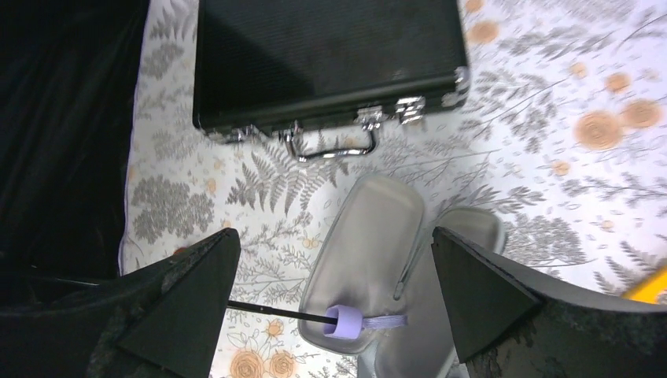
- the black briefcase forward distance from tips along the tool axis: 25 cm
- end effector to the thin black shaft at [281, 313] axial: 3 cm
- the thin black shaft at [281, 313] lateral side relative to the gripper: Left
- required lateral move for the black briefcase: Left
